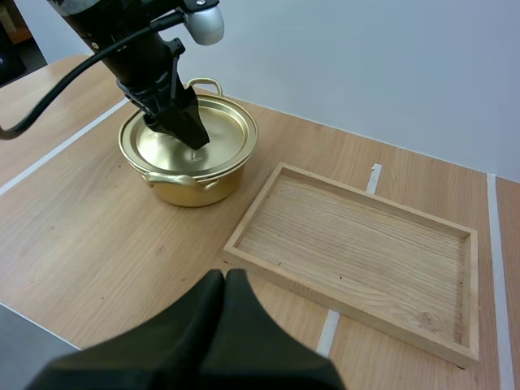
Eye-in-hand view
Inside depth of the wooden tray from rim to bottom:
0.015 m
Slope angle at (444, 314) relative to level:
1 deg
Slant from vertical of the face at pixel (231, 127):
81 deg
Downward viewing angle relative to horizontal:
48 deg
